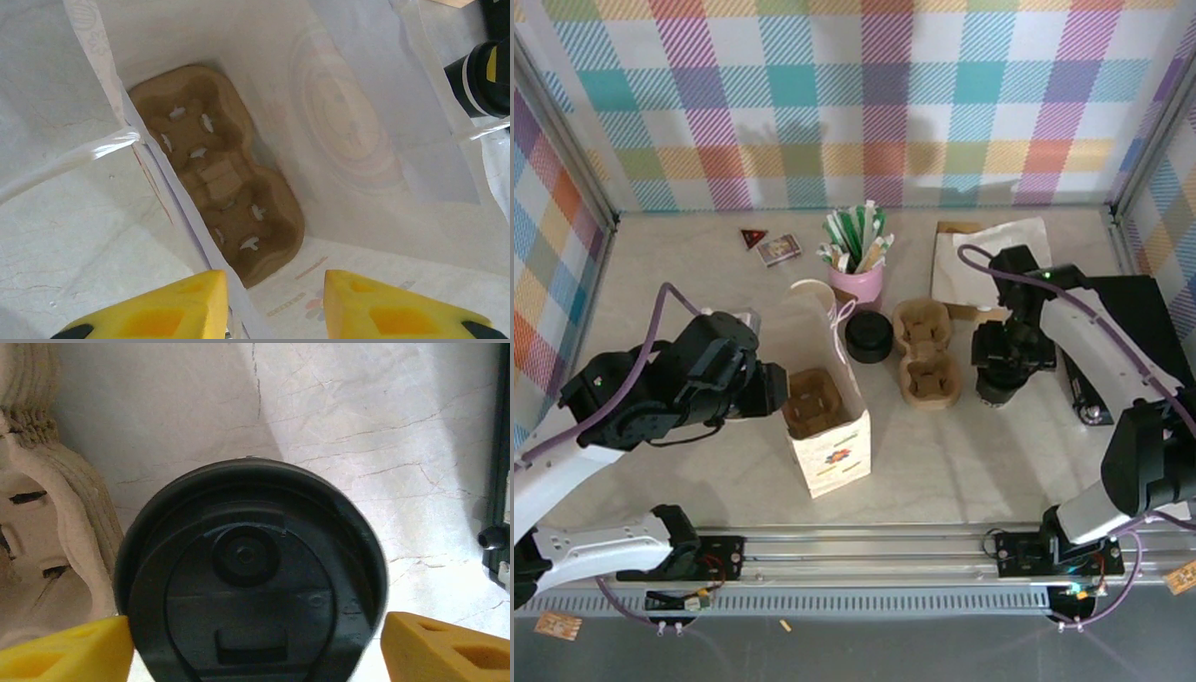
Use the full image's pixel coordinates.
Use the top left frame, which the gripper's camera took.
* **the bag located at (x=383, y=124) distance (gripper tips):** 5.2 in
